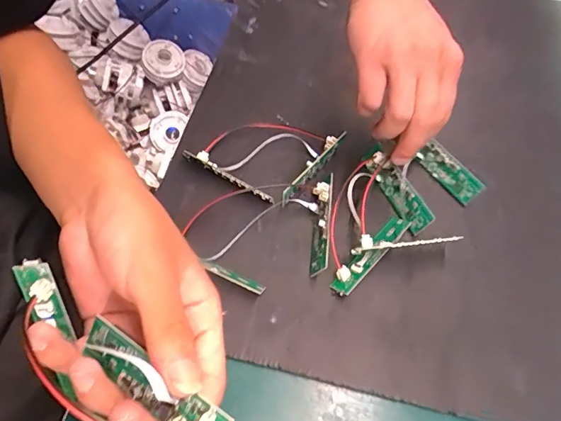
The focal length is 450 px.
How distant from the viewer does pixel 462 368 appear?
1.003 feet

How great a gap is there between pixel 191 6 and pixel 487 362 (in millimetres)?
752

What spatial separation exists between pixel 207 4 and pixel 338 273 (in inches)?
25.70

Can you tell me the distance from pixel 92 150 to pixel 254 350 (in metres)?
0.167

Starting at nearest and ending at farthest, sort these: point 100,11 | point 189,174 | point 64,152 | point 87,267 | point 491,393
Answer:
point 87,267, point 64,152, point 491,393, point 189,174, point 100,11

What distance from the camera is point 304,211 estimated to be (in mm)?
357

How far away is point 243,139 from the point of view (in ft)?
1.264

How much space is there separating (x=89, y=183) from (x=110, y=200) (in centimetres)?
2.7

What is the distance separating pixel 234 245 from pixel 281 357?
3.58 inches

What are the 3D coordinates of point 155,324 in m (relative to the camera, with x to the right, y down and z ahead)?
(-0.054, 0.049, 0.193)

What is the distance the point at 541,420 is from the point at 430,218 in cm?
15.1

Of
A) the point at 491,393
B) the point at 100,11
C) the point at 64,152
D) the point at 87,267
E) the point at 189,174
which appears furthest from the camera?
the point at 100,11

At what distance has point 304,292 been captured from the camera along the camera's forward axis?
0.323 metres

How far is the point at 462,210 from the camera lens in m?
0.361

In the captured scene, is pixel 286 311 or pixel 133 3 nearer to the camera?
pixel 286 311

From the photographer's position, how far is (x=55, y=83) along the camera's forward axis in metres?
0.317

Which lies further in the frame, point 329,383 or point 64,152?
point 329,383

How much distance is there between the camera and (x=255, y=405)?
0.290 m

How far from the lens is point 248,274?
0.333 m

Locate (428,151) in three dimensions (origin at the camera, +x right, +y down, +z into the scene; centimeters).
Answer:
(12.4, -5.0, 37.3)

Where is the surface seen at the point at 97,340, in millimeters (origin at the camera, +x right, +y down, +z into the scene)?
(-86, 61, 209)

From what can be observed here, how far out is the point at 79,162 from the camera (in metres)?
0.262

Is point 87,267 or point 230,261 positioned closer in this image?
point 87,267
